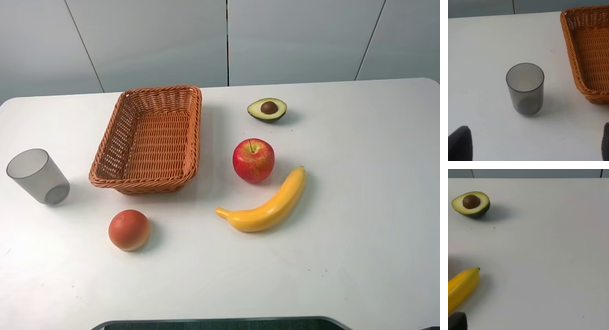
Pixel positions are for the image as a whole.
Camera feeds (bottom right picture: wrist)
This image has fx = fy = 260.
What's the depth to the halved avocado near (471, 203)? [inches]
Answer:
21.8
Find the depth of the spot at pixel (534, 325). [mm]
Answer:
397
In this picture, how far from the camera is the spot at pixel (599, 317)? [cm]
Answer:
40.1
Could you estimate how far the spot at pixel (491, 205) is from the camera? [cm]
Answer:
60.3
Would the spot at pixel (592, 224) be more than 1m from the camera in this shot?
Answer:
No
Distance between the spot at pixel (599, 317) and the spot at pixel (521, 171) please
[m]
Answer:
0.633
